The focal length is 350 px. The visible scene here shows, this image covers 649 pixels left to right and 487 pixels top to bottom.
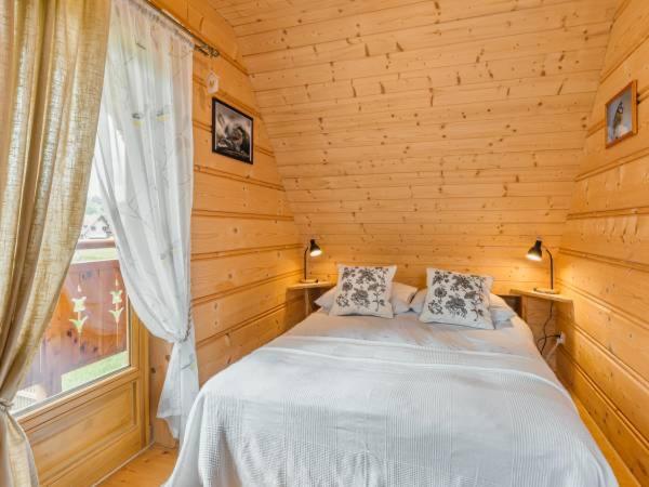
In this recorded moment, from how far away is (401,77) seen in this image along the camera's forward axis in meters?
2.26

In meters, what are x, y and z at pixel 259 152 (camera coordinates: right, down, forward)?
(-0.49, -0.69, 2.67)

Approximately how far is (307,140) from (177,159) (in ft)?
4.13

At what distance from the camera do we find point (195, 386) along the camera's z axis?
1.76m

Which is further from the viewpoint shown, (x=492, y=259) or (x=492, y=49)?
(x=492, y=259)

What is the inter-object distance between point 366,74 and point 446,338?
5.71 ft

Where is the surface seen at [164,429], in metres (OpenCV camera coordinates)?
(-0.86, 1.00, 1.91)

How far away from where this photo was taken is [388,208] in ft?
9.91

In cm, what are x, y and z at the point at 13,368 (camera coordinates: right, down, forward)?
(-93, 37, 106)

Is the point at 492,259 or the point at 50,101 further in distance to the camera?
the point at 492,259

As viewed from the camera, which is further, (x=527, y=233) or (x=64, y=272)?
(x=527, y=233)

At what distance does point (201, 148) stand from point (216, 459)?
5.14ft

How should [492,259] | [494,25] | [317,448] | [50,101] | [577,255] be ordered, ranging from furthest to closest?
[492,259] > [577,255] > [494,25] > [317,448] > [50,101]

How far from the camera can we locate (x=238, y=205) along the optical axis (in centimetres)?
240

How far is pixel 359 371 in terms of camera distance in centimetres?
162

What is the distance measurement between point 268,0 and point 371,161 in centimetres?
126

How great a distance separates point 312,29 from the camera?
2146mm

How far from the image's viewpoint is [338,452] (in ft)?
4.27

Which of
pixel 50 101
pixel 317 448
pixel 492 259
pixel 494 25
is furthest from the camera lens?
pixel 492 259

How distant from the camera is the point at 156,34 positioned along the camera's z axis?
5.24 ft

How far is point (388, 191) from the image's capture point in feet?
9.53

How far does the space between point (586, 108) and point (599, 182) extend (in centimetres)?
46

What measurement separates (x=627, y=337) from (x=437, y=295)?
107 cm
